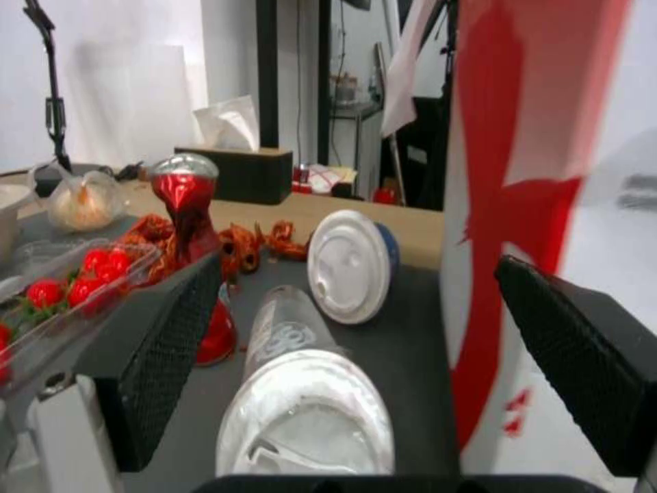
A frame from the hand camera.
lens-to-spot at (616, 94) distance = 11.2 centimeters
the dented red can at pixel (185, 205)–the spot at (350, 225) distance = 15.7 centimeters
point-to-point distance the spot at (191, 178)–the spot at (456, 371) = 22.3 centimeters
